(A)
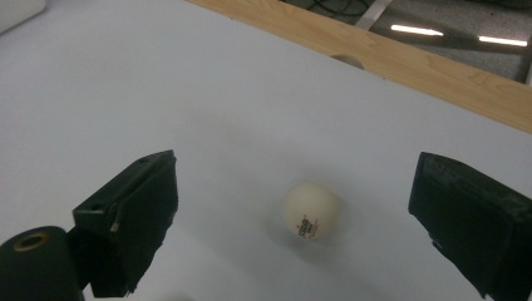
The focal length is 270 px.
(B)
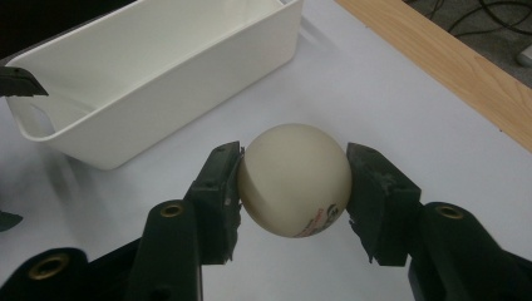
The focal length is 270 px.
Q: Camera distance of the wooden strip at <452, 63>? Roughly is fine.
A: Depth: 36 centimeters.
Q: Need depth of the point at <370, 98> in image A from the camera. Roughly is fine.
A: About 28 centimeters from the camera.
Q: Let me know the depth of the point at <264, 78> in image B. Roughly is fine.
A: I'd estimate 33 centimeters.
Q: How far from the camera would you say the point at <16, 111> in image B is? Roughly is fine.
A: 21 centimeters from the camera.
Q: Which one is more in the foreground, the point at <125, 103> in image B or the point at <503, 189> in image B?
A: It looks like the point at <125, 103> in image B is nearer.
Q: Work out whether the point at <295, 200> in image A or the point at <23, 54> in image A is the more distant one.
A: The point at <23, 54> in image A.
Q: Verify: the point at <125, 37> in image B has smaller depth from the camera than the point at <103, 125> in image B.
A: No.
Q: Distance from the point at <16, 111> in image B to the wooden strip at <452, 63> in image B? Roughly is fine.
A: Best guess: 47 centimeters.
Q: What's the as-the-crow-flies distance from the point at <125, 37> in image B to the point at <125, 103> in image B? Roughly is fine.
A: I'd say 10 centimeters.
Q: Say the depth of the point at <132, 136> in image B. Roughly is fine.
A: 26 centimeters or so.
